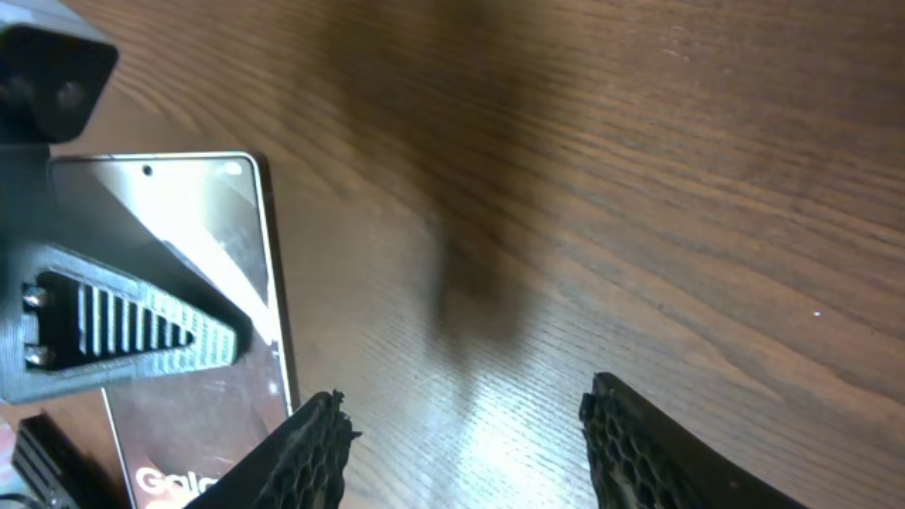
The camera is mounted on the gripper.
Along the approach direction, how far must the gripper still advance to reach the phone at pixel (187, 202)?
6.6 cm.

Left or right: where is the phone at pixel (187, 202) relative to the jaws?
Left.

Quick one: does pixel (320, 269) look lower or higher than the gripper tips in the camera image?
Higher.

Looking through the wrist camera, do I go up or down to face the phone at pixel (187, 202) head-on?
Up.

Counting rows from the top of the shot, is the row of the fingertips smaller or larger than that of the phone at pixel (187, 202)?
Larger.

